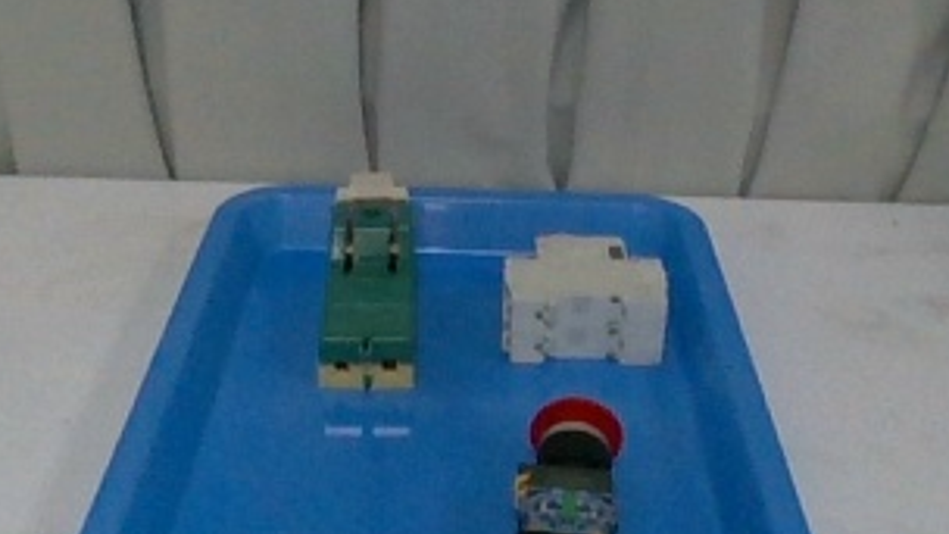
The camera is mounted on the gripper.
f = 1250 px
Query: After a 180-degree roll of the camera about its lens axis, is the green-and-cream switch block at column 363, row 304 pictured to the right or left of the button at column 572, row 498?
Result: Right.
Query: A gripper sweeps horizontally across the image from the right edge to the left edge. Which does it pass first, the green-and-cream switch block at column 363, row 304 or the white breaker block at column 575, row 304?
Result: The white breaker block.
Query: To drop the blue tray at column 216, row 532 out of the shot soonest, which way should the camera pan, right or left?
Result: Right.
